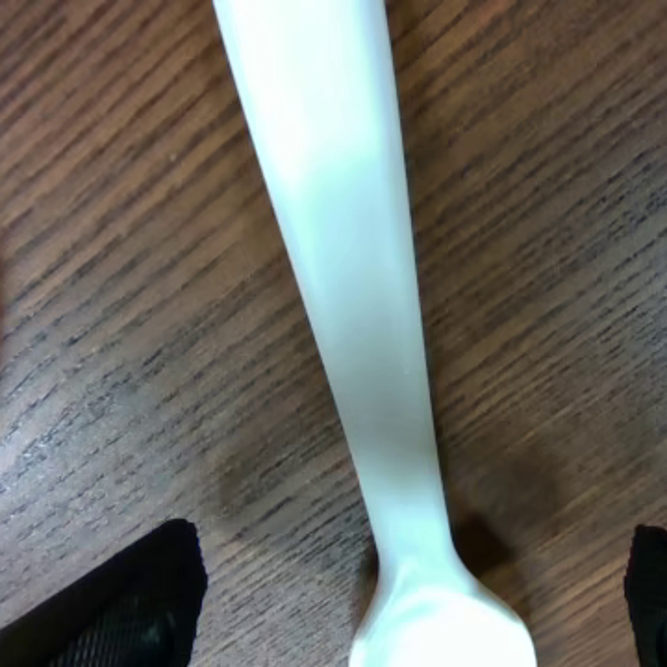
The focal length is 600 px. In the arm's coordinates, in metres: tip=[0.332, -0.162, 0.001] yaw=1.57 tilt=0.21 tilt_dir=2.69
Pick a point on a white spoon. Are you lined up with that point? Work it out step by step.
White spoon: pixel (304, 45)
Spot straight below the gripper: (408, 527)
Gap right in the image ≈ -0.014 m
Gap up in the image ≈ 0.075 m
Image right, in the arm's axes = (cos(yaw), sin(yaw)) = (cos(1.57), sin(1.57)) = (0.001, 1.000)
Image up, in the arm's axes = (-sin(yaw), cos(yaw)) = (-1.000, 0.001)
Move = gap right × image right + gap up × image up = -0.014 × (0.001, 1.000) + 0.075 × (-1.000, 0.001) = (-0.075, -0.014) m
New position = tip + move = (0.332, -0.162) + (-0.075, -0.014) = (0.257, -0.176) m
Length of the move = √((-0.075)² + (-0.014)²) = 0.076 m
Lined up (within 0.02 m)? 0.076 ≥ 0.02, so no
